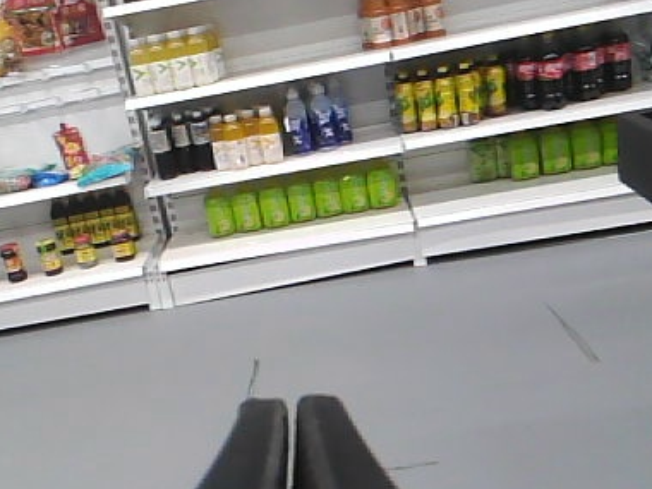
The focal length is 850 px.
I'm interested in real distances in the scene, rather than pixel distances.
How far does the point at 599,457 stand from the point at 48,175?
2.042 meters

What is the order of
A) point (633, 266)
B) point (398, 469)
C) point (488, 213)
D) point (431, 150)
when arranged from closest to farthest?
point (398, 469), point (633, 266), point (488, 213), point (431, 150)

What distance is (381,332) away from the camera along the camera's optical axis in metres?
2.447

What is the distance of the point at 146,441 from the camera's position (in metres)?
2.072

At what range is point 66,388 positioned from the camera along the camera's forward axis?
8.010 feet

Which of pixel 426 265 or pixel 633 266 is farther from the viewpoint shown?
pixel 426 265

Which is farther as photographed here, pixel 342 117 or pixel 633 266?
pixel 342 117

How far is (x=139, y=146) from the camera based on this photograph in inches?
121.86

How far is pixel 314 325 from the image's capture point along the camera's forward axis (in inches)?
100.99

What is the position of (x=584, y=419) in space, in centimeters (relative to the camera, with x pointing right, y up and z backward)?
(55.0, -37.6, -185.3)

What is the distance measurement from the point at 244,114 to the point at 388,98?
57.0cm

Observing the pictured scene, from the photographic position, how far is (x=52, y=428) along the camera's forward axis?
7.292 feet

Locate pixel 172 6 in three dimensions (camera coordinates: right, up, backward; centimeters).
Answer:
(-49.0, 75.9, -269.1)

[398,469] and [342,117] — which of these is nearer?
[398,469]

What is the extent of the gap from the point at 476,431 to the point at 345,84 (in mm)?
1577

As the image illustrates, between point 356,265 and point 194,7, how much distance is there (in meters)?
1.066

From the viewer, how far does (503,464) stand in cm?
174.5

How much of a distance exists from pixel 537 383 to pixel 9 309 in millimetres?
1820

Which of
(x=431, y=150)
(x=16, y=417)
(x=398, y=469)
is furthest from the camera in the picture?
(x=431, y=150)

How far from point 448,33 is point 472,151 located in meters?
0.427

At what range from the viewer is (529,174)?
3047 millimetres

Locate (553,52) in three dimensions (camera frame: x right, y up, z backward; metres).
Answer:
(0.763, 0.648, -2.916)

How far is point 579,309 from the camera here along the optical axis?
2368mm
